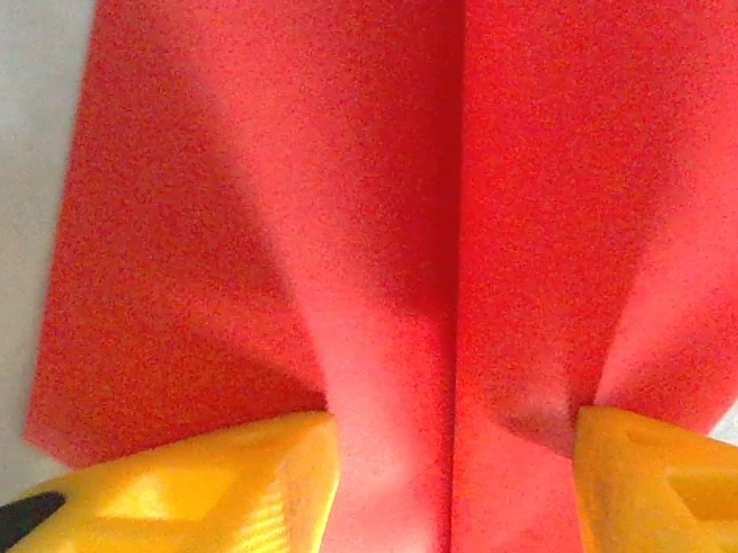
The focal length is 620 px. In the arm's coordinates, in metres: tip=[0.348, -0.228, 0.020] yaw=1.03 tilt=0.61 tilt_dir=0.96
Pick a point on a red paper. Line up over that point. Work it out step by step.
Red paper: pixel (256, 265)
Spot straight below the gripper: (422, 405)
Error right in the picture: about -0.021 m
Error up in the picture: about 0.034 m
Picture right, in the arm's axes = (cos(yaw), sin(yaw)) = (cos(1.03), sin(1.03)) = (0.515, 0.857)
Picture up, in the arm's axes = (-sin(yaw), cos(yaw)) = (-0.857, 0.515)
Move = error right * picture right + error up * picture up = -0.021 * (0.515, 0.857) + 0.034 * (-0.857, 0.515) = (-0.040, 0.000) m
Target = tip + move = (0.348, -0.228) + (-0.040, 0.000) = (0.308, -0.228) m
Distance to move = sqrt((-0.040)^2 + 0.000^2) = 0.040 m
Already lined up (within 0.02 m)? 0.040 >= 0.02, so no
